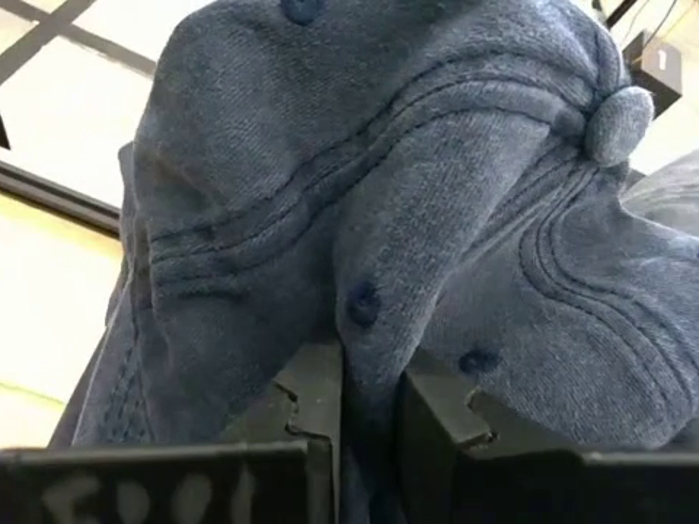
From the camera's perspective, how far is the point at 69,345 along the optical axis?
34.8 centimetres

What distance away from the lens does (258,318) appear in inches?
4.14

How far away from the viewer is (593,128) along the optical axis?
10.6cm

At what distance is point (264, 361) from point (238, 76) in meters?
0.063

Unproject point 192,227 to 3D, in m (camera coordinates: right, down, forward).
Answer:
(-0.034, -0.007, 0.100)

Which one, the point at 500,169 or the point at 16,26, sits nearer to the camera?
the point at 500,169

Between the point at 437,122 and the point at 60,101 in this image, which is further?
the point at 60,101

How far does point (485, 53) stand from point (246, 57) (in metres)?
0.049

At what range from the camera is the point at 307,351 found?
0.092m

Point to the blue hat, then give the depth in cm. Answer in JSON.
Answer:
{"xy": [407, 219], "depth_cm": 8.9}

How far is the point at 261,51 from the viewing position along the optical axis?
0.326ft

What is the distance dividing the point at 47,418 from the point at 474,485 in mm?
358

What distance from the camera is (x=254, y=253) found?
101 millimetres

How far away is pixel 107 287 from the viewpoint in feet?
1.247

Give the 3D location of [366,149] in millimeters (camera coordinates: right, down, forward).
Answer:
(3, -24, 99)

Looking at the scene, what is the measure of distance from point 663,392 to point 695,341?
1.3 cm

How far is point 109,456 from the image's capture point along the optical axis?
34mm
